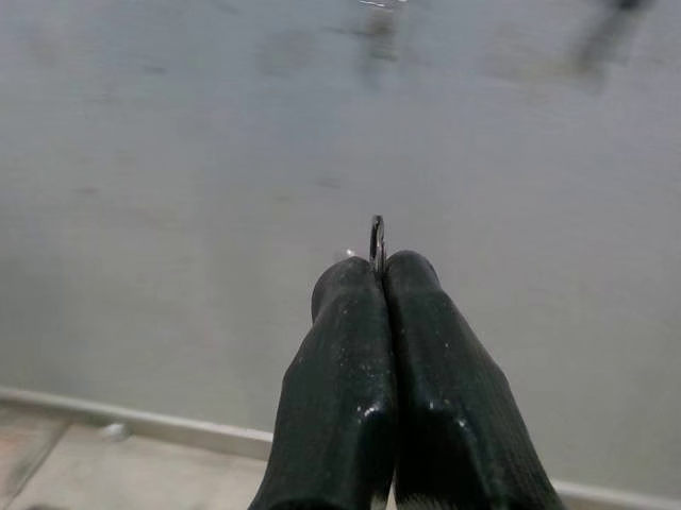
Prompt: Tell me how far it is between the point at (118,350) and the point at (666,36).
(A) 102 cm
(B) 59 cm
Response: A

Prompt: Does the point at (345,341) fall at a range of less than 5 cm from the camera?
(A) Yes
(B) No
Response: B

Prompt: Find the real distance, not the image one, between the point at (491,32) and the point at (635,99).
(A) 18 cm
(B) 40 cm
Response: A

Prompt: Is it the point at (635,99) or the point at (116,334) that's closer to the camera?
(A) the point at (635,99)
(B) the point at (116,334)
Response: A

